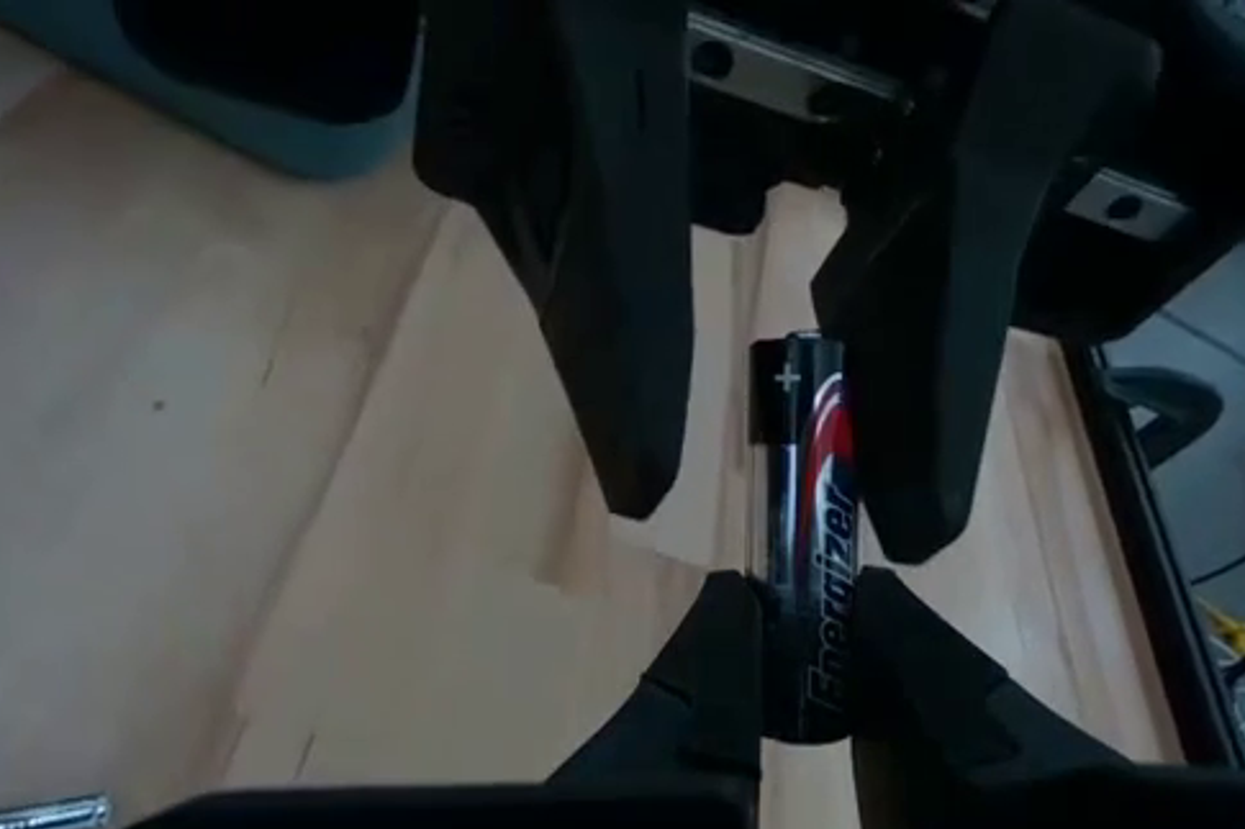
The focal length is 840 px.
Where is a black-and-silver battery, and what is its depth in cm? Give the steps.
Pixel: (804, 476)
Endpoints: (804, 334), (804, 743)
Span in pixels = 743 - 334 = 409 px
Actual span: about 4.7 cm
Depth = focal length * actual span / span in pixels = 840 * 4.7 / 409 = 9.7 cm
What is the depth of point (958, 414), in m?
0.10
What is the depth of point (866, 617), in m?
0.09
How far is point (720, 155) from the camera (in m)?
0.15
